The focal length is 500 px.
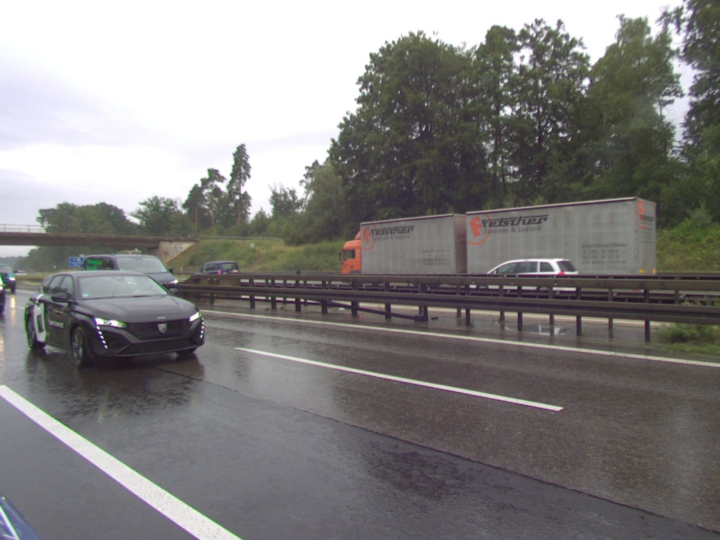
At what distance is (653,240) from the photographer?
19.0 meters

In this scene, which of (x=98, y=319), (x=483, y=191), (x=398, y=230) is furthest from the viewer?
(x=483, y=191)

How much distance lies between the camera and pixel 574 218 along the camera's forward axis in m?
21.4

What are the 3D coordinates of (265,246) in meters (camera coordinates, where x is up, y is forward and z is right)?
(3.64, 79.73, -14.78)

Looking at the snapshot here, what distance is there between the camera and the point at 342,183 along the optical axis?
72.6 meters

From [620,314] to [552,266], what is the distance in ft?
31.5

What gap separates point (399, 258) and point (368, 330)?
58.8 ft

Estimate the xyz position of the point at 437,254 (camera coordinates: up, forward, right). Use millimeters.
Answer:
(800, 26967, 4253)

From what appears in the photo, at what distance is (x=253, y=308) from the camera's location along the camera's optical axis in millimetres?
18472

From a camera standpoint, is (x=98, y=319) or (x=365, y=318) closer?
(x=98, y=319)

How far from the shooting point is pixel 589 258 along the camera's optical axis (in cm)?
1738

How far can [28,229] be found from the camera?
7161 cm

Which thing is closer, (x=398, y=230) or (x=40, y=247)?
(x=398, y=230)

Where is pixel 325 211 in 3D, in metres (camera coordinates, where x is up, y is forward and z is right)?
(8.48, 74.99, -5.13)

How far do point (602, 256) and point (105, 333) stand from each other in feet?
62.7

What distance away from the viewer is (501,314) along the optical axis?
1242 centimetres

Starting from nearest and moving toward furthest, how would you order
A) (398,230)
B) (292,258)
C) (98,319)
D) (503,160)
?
(98,319) < (398,230) < (503,160) < (292,258)

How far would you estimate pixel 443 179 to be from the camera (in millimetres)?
53752

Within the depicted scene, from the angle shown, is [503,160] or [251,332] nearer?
[251,332]

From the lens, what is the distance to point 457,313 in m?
13.6

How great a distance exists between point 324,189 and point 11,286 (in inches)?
1733

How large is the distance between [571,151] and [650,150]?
8526 mm

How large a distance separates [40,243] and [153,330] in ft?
257
